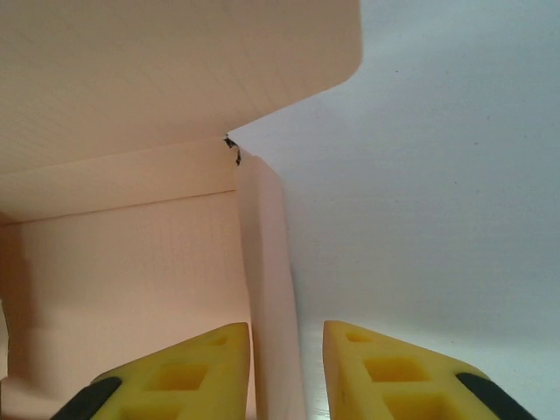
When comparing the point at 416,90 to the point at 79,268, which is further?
the point at 79,268

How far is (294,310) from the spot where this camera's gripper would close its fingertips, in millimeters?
31

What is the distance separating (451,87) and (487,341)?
0.286 ft

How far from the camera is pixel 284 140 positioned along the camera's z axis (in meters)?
0.131

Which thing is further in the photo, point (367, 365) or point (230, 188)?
point (230, 188)

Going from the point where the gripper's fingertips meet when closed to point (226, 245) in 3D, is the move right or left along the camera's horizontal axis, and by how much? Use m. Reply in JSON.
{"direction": "left", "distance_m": 0.023}

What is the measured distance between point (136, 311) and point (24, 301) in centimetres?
5.6

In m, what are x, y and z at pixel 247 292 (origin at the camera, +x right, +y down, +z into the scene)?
(-0.013, 0.032, 0.130)

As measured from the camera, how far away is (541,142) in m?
0.111

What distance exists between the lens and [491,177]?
114 mm

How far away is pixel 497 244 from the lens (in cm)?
11.2

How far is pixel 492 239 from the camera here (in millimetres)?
113

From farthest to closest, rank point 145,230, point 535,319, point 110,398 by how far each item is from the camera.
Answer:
point 145,230 → point 535,319 → point 110,398

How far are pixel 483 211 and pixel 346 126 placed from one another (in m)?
0.055

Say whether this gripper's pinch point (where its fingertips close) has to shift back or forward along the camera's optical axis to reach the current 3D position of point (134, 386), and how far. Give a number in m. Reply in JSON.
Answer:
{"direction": "back", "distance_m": 0.032}

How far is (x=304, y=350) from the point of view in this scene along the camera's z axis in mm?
124

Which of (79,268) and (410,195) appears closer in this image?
(410,195)

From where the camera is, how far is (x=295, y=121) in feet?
0.428

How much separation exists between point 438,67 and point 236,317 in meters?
0.117

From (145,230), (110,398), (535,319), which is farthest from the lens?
(145,230)

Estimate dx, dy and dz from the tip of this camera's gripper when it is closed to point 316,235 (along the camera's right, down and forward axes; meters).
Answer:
(0.012, -0.026, 0.032)

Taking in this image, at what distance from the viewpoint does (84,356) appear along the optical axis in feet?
0.471

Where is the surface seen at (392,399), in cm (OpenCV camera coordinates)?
(1.9, 3.3, 5.8)

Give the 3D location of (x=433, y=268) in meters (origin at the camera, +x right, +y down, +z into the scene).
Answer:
(0.052, 0.020, 0.116)

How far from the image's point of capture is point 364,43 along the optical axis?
12.6 cm

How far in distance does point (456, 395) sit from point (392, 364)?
0.015 meters

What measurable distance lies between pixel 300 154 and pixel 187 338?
84 millimetres
